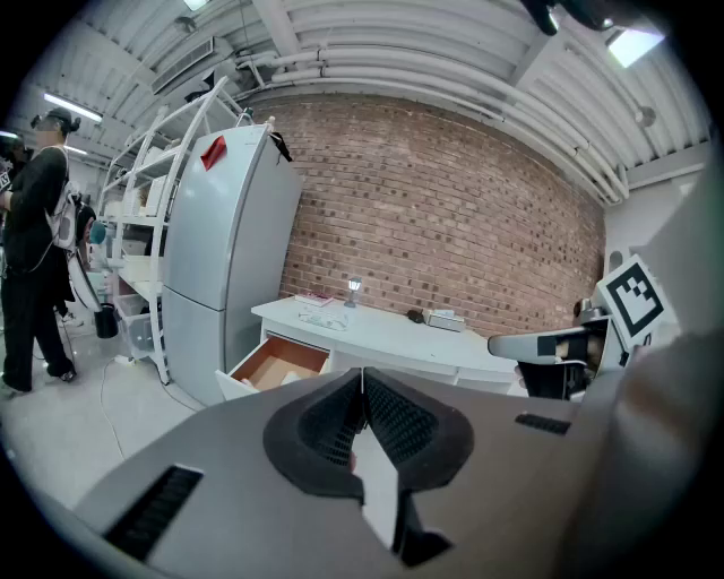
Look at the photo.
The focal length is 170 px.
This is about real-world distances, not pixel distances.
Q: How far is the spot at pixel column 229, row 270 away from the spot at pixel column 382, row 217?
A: 953mm.
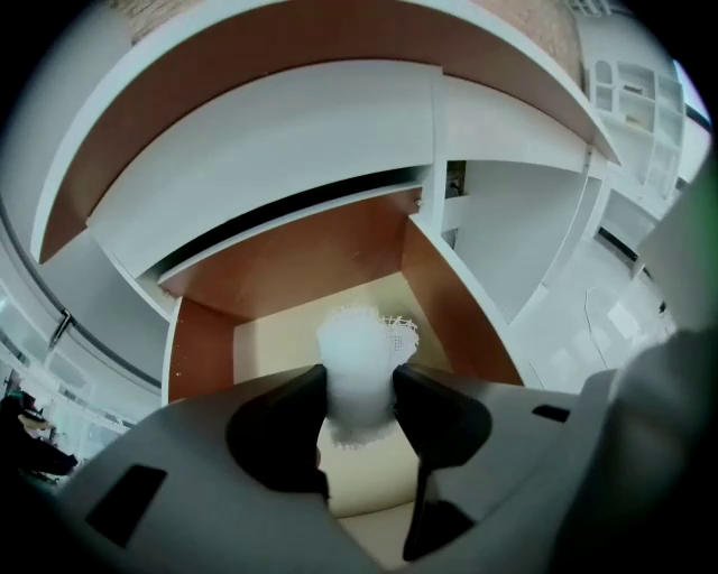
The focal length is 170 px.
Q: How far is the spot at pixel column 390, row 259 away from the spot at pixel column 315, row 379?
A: 181mm.
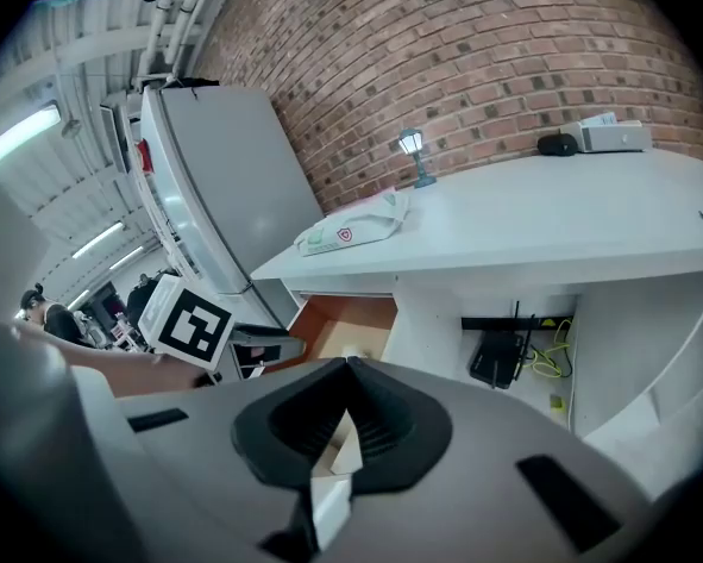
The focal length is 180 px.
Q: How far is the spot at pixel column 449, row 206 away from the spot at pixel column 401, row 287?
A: 138mm.
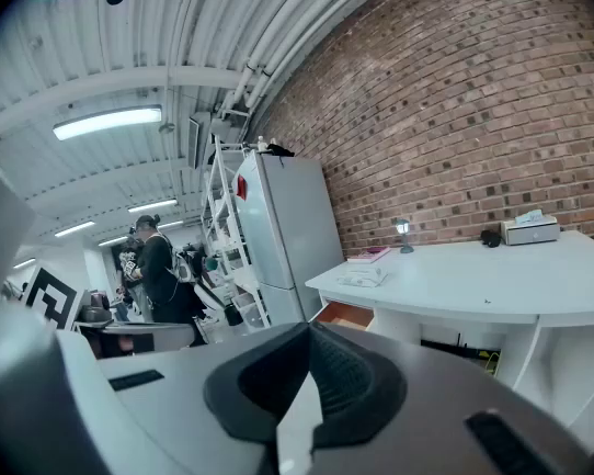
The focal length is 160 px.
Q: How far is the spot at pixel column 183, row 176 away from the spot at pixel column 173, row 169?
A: 755mm.
